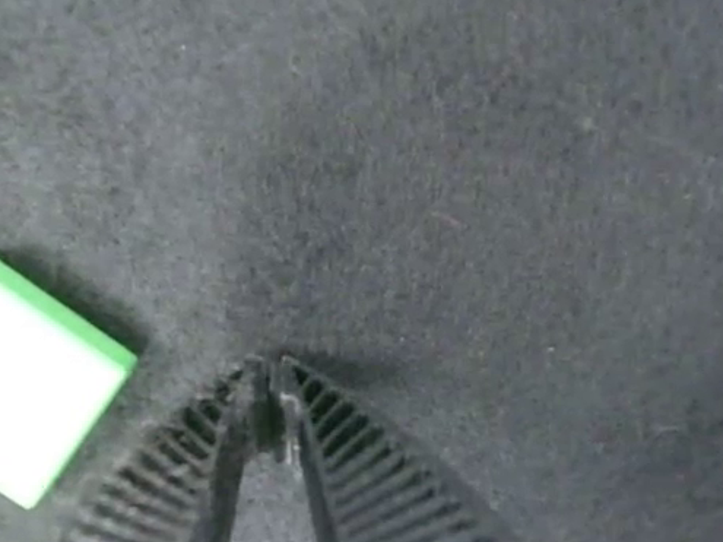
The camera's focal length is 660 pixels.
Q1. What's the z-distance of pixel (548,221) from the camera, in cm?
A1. Close to 12 centimetres.

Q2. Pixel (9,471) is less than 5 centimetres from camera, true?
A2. Nope

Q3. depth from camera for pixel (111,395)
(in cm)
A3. Pixel (111,395) sits about 12 centimetres away.

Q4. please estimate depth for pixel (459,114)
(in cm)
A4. I'd estimate 12 centimetres.

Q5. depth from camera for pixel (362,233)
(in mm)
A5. Estimated at 118 millimetres.

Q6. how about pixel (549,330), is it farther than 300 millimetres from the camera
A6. Nope

